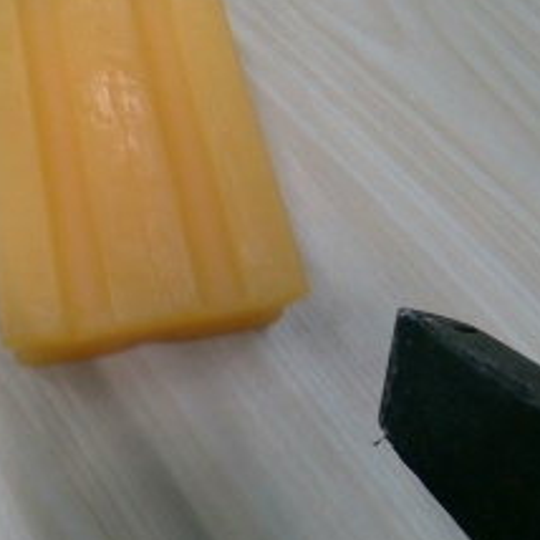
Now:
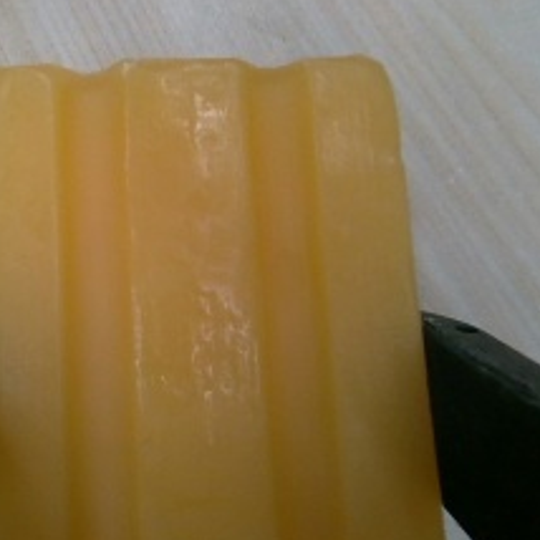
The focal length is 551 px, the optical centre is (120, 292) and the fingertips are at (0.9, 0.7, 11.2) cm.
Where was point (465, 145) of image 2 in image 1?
[282, 26]
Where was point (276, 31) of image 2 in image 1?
out of view
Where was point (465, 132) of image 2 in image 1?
[279, 17]
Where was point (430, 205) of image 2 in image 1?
[264, 64]
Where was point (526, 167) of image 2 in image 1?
[322, 33]
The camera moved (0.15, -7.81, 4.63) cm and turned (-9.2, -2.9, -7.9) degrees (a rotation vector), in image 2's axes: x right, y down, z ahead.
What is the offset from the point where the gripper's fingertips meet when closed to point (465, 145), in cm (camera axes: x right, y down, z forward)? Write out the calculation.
Same point in image 1: (282, 26)
Lens distortion: small
Corrected for the turn = (282, 26) rotated by (9.2, 2.9, 7.9) degrees = (376, -69)
Disparity in y = -69 - 145 = -214 px
Pixels from centre = -69 - 292 = -361 px
Depth = (focal length * move down - pixels from centre * move ahead) / disparity = (551 * (-7.81) - (-361) * 4.63) / (-214) = (-4303.31 - (-1671.43)) / (-214) = -2631.88 / (-214) = 12.3 cm
Right of the camera = (x - centre x) * depth / focal length = (465 - 120) * 12.3 / 551 = 7.7 cm
Down from the camera = (y - centre y) * depth / focal length = (145 - 292) * 12.3 / 551 = -3.3 cm
From the fingertips = (right, down, depth) - fingertips = (7.7, -3.3, 12.3) - (0.9, 0.7, 11.2) = (6.8, -4.0, 1.1) cm
If I closed now, would that point be between the fingertips? no
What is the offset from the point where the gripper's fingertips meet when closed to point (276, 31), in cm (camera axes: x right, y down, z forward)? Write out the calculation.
Same point in image 1: out of view, so can't triangulate
Depth by eye ≈ 12.4 cm
Right of the camera = (x - centre x) * depth / focal length = (276 - 120) * 12.4 / 551 = 3.5 cm
Down from the camera = (y - centre y) * depth / focal length = (31 - 292) * 12.4 / 551 = -5.9 cm
From the fingertips = (right, down, depth) - fingertips = (3.5, -5.9, 12.4) - (0.9, 0.7, 11.2) = (2.6, -6.6, 1.2) cm
If I closed now, would that point be between the fingertips? no
